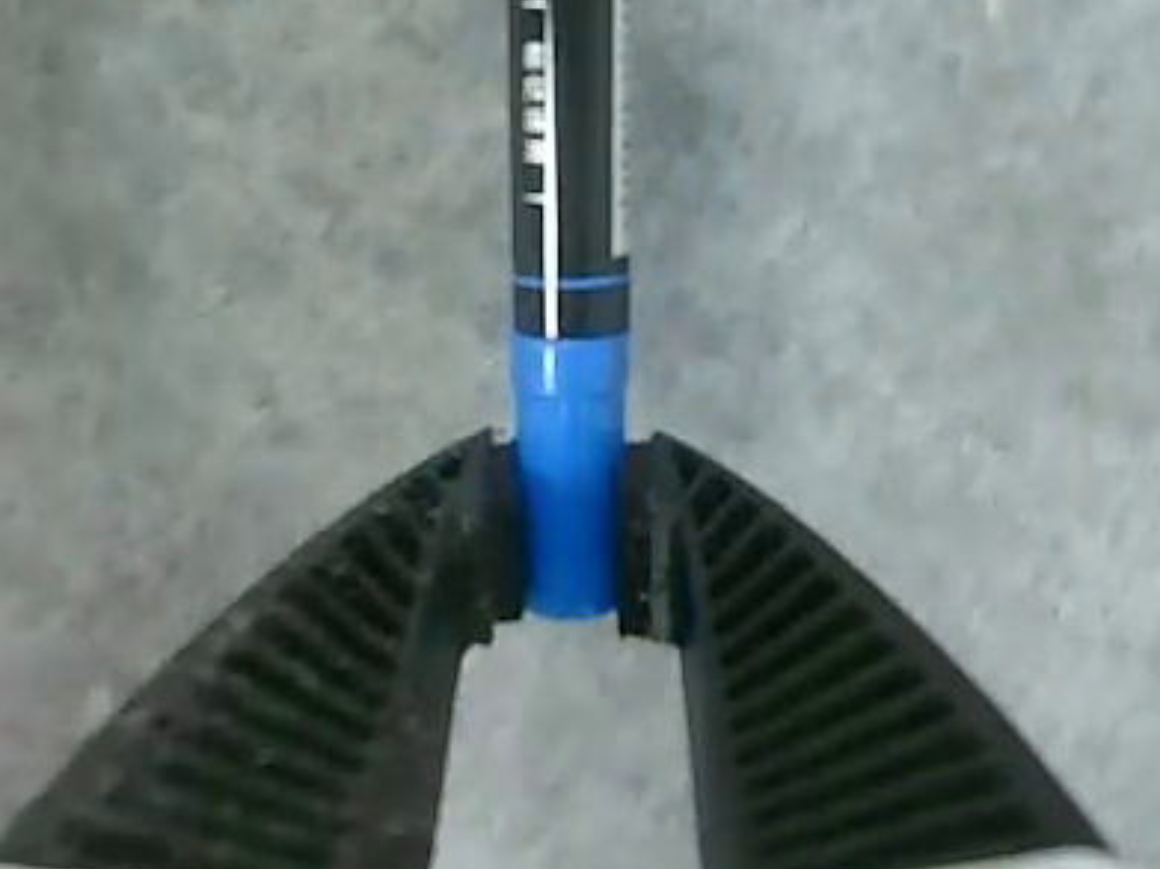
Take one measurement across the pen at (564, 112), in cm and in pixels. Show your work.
Physical span ~ 1.0 cm
Endpoints: (511, 112), (621, 112)
Span in pixels = 621 - 511 = 110 px
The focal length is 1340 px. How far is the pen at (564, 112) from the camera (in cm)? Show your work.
Distance from the camera = focal length * physical span / span in pixels = 1340 * 1.0 / 110 = 12.2 cm
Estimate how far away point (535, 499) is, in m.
0.13
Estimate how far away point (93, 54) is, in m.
0.18
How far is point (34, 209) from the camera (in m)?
0.19
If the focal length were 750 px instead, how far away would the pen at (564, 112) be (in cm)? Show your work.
Distance from the camera = focal length * physical span / span in pixels = 750 * 1.0 / 110 = 6.8 cm
